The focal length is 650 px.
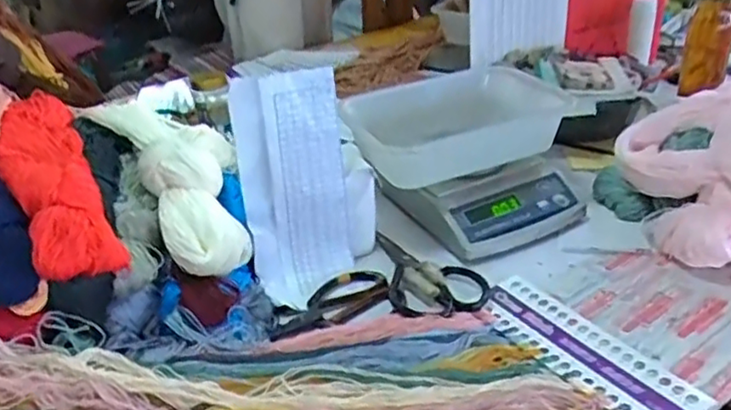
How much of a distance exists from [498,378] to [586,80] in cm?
57.0

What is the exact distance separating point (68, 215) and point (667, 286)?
2.003 ft

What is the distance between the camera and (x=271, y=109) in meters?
0.702

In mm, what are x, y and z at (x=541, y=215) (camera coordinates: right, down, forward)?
(223, 13, 821)

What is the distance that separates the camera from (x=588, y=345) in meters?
0.649

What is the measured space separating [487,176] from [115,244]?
1.493ft

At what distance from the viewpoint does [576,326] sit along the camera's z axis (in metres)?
0.674

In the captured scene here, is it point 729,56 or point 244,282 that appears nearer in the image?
point 244,282

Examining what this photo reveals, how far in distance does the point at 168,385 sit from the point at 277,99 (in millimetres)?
315

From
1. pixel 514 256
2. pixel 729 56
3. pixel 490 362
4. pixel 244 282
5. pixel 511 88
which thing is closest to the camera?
pixel 490 362

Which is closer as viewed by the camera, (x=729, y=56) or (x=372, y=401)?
(x=372, y=401)

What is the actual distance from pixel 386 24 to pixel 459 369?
1293 millimetres

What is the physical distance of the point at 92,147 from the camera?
27.14 inches

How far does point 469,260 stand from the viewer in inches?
30.22

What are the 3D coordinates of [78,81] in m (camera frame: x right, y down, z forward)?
(-0.500, -0.215, 1.132)

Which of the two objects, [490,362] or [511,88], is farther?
[511,88]

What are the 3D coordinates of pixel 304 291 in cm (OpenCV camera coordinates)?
(-7.1, 10.1, 75.9)

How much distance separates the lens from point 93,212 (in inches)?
22.88

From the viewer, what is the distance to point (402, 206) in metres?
0.890

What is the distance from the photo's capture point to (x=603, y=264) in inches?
29.74

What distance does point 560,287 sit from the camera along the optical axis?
28.65 inches

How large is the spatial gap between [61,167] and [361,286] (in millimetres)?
344

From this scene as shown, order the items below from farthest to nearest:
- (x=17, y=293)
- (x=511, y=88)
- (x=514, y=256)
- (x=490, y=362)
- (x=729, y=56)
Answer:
(x=729, y=56), (x=511, y=88), (x=514, y=256), (x=490, y=362), (x=17, y=293)
